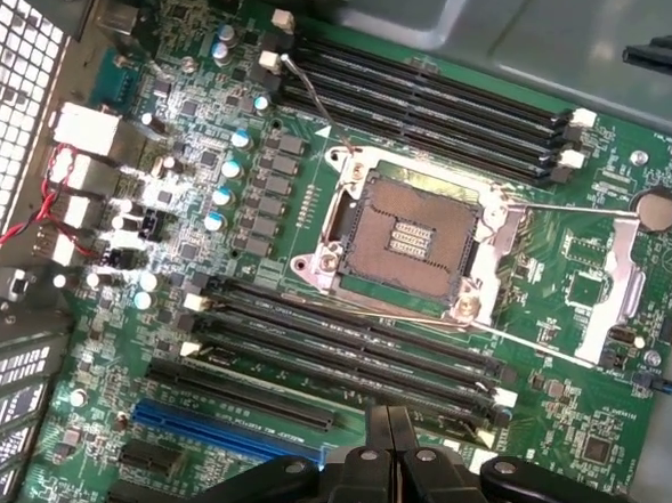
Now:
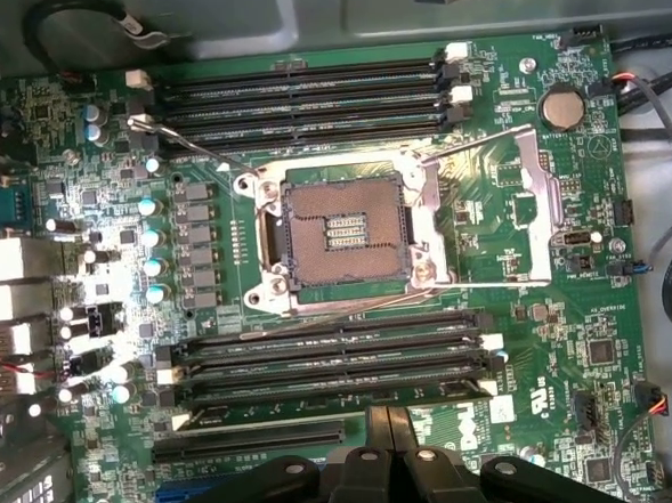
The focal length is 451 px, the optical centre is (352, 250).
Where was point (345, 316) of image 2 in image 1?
[376, 316]
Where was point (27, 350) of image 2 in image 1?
[78, 224]
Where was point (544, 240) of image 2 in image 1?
[606, 325]
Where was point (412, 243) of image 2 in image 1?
[466, 275]
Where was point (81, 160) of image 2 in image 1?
[196, 71]
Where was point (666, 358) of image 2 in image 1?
[652, 482]
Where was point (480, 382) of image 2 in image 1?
[479, 431]
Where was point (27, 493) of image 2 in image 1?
[25, 354]
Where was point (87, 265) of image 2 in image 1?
[162, 168]
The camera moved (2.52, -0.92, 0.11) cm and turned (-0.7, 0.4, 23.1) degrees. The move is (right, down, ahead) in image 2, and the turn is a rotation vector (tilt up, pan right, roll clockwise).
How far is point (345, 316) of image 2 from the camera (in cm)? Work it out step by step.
In image 1: (376, 316)
Lens distortion: small
Corrected for the turn = (376, 316) rotated by (0.7, -0.4, -23.1) degrees = (396, 296)
Disparity in x = 396 - 345 = 51 px
Pixels from centre = 396 - 352 = 44 px
Depth = (focal length * move right - pixels from centre * move ahead) / disparity = (451 * 2.52 - 44 * 0.11) / 51 = (1136.52 - 4.84) / 51 = 1131.68 / 51 = 22.2 cm
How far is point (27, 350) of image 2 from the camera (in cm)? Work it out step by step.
In image 1: (78, 224)
Lens distortion: small
Corrected for the turn = (78, 224) rotated by (0.7, -0.4, -23.1) degrees = (85, 329)
Disparity in x = 85 - 27 = 58 px
Pixels from centre = 85 - 352 = -267 px
Depth = (focal length * move right - pixels from centre * move ahead) / disparity = (451 * 2.52 - (-267) * 0.11) / 58 = (1136.52 - (-29.37)) / 58 = 1165.89 / 58 = 20.1 cm
